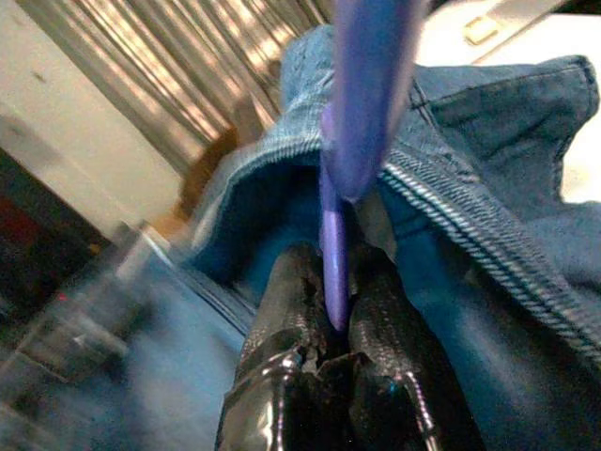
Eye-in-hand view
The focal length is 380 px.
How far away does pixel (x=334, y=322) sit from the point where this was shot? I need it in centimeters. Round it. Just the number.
7

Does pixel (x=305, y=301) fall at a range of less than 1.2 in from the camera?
No

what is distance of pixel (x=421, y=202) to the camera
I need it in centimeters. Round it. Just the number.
8

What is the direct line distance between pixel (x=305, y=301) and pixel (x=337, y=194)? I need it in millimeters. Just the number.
21

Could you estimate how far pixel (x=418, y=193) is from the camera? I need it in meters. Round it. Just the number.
0.08

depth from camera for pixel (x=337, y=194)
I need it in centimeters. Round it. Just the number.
7

